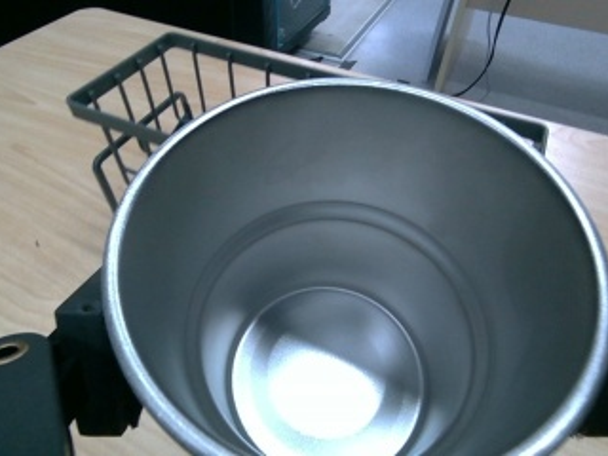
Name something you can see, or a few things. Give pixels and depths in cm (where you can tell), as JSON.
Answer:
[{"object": "black wire basket", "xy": [139, 105]}, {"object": "shiny steel cup", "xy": [354, 276], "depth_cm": 10.2}]

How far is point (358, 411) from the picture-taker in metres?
0.10

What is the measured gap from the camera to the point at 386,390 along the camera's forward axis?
3.86 inches

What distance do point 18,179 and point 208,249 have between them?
31.9 centimetres

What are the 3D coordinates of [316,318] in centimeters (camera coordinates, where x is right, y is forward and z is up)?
(0.3, 10.5, -2.3)

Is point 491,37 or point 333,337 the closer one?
point 333,337

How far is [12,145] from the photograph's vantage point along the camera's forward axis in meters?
0.35

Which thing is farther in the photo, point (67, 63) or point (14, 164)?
point (67, 63)

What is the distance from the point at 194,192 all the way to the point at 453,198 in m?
0.05

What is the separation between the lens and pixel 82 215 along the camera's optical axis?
29.7 centimetres

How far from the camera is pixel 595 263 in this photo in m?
0.05

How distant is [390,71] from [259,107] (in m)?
1.78

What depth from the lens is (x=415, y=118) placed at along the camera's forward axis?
7.6 centimetres

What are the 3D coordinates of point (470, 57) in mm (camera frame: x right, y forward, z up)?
(719, 1784, 735)

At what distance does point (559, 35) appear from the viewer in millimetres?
1941

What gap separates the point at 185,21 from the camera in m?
1.40

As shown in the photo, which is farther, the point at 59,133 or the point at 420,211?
the point at 59,133

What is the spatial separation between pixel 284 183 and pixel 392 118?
2.5 cm
